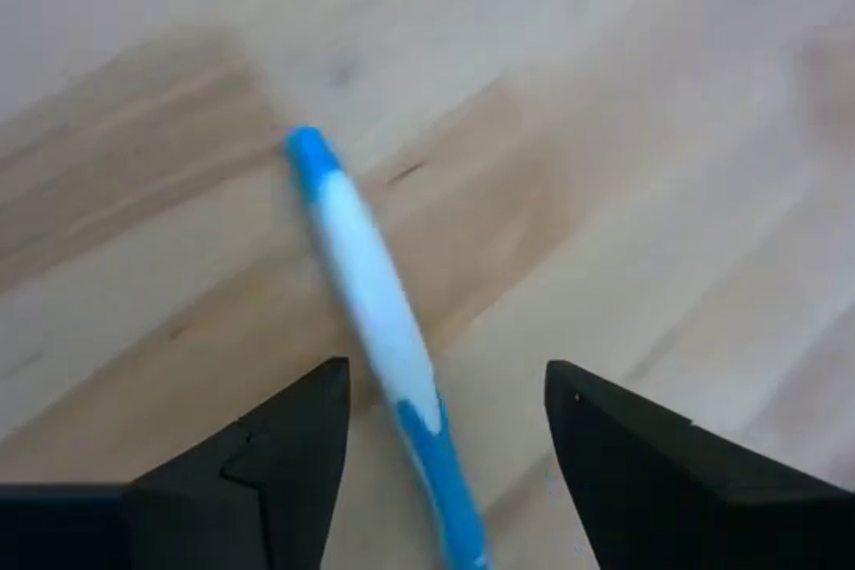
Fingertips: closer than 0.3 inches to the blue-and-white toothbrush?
nope
